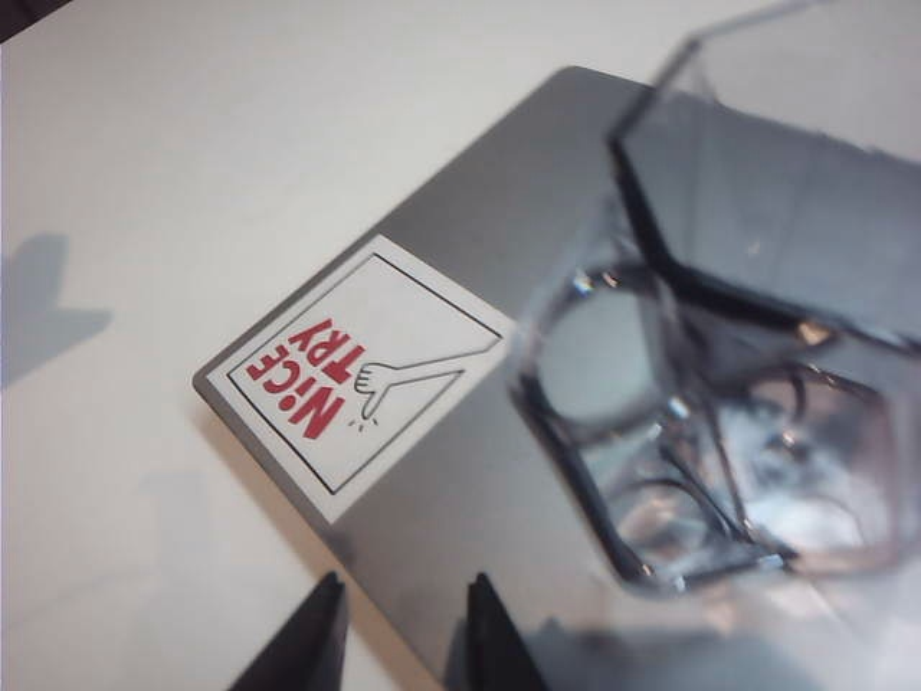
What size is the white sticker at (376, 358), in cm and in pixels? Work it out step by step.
True size ≈ 9.1 cm
Edges: (268, 450), (460, 287)
Apparent size = sqrt((460 - 268)^2 + (450 - 287)^2) = 252 px
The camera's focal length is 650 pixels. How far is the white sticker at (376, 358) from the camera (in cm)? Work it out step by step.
Distance = focal length * true size / apparent size = 650 * 9.1 / 252 = 23.5 cm
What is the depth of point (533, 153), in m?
0.286
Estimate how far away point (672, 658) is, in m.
0.157
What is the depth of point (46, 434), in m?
0.290
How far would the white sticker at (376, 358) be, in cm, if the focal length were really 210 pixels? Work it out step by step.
Distance = focal length * true size / apparent size = 210 * 9.1 / 252 = 7.6 cm
